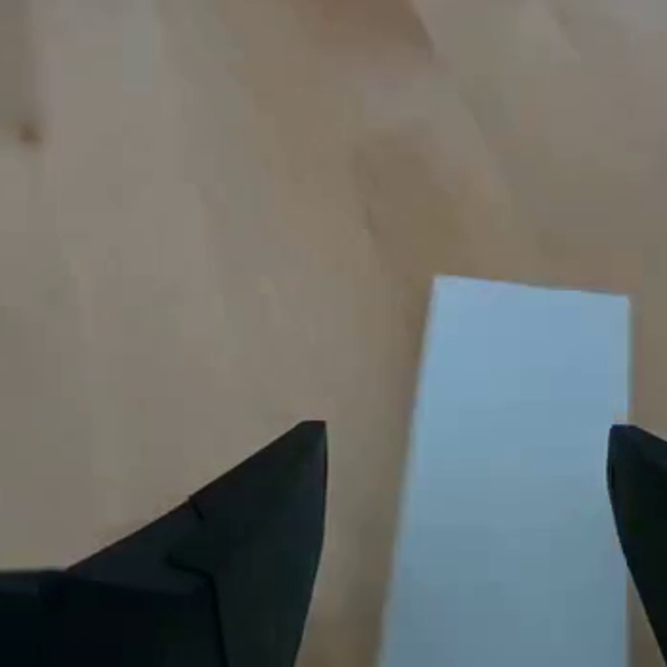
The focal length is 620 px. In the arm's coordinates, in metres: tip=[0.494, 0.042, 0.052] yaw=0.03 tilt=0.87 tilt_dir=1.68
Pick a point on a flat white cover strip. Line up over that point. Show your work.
Flat white cover strip: pixel (522, 459)
Where the gripper would land: (463, 510)
Gap right in the picture: about 0.014 m
Gap up in the picture: about 0.012 m
Picture right, in the arm's axes = (cos(yaw), sin(yaw)) = (cos(0.03), sin(0.03)) = (1.000, 0.030)
Picture up, in the arm's axes = (-sin(yaw), cos(yaw)) = (-0.030, 1.000)
Move = gap right * picture right + gap up * picture up = 0.014 * (1.000, 0.030) + 0.012 * (-0.030, 1.000) = (0.014, 0.012) m
Target = tip + move = (0.494, 0.042) + (0.014, 0.012) = (0.508, 0.054) m
Distance to move = sqrt(0.014^2 + 0.012^2) = 0.018 m
Lined up to begin with (within 0.02 m)? 0.018 < 0.02, so yes
